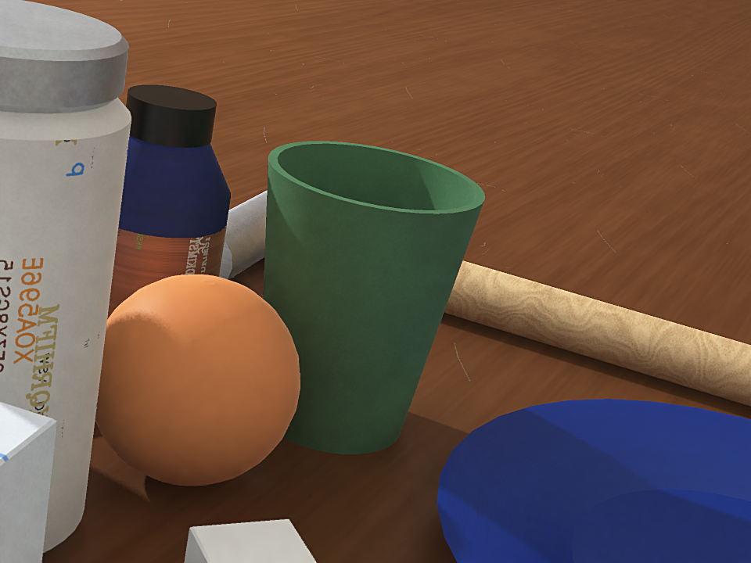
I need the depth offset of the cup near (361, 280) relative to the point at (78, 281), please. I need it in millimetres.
Around 88 mm deeper.
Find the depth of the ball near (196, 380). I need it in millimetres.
Its depth is about 361 mm.
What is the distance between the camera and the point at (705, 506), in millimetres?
Looks like 439 mm.
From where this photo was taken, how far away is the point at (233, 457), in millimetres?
Close to 372 mm.
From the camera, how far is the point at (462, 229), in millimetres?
The camera is 410 mm from the point at (462, 229).
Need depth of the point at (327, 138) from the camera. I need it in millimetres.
820 mm.
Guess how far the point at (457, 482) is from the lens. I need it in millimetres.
399 mm.
